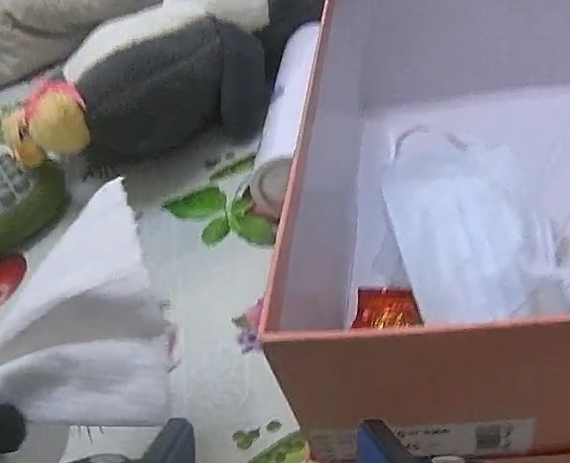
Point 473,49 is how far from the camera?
Roughly 469 millimetres from the viewpoint.

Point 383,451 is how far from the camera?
Roughly 109 millimetres from the viewpoint.

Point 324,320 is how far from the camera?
Roughly 298 millimetres from the viewpoint.

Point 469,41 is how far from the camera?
Roughly 466 millimetres from the viewpoint.

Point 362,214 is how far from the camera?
Roughly 423 millimetres from the viewpoint.

